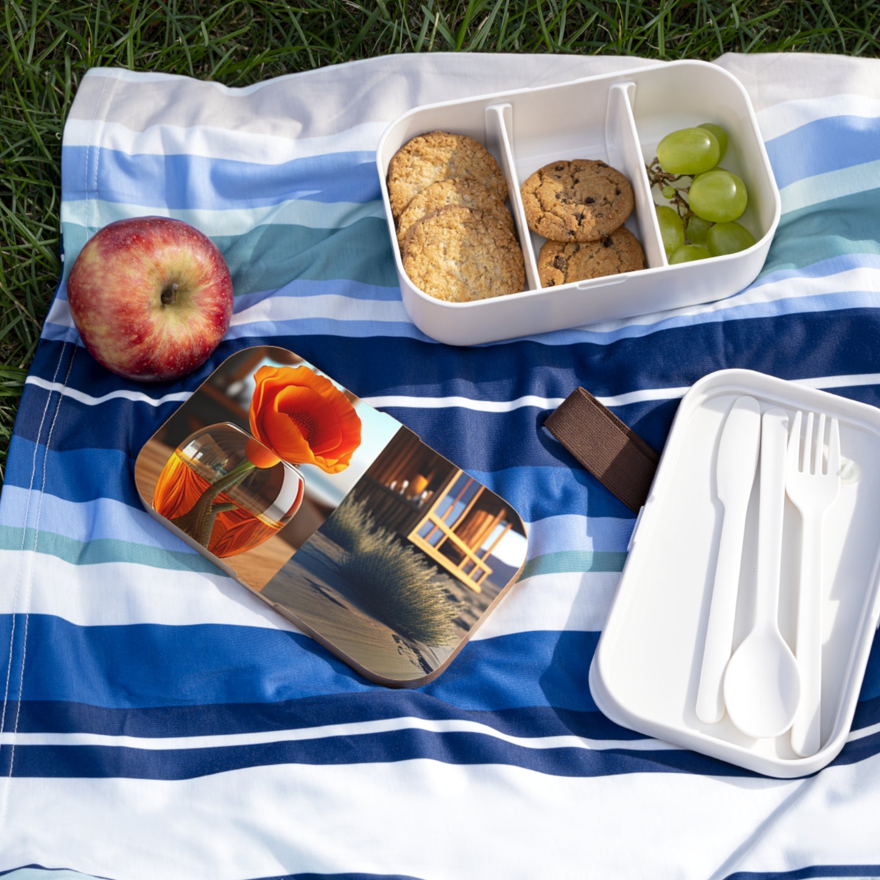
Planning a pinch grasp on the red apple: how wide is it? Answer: 7.6 cm
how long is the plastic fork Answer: 15.0 cm
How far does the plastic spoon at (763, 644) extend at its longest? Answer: 14.1 cm
